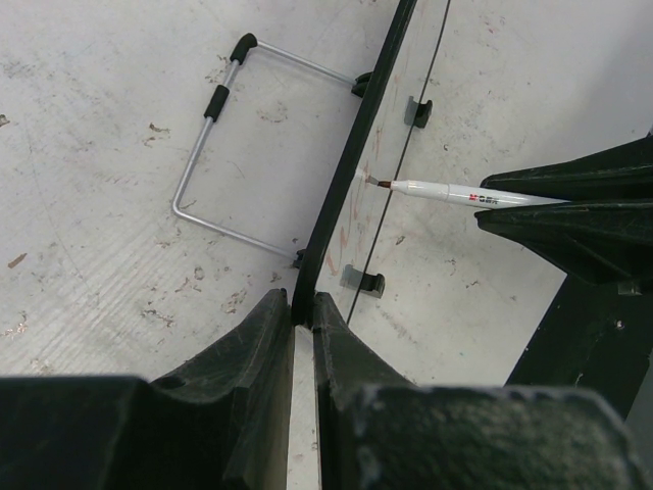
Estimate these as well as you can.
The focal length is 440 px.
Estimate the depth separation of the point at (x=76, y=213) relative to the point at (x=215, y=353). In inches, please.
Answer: 7.8
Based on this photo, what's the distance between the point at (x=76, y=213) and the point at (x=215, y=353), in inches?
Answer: 9.8
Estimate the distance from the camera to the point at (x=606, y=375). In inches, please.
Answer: 16.8
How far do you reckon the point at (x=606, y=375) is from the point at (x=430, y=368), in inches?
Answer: 7.8
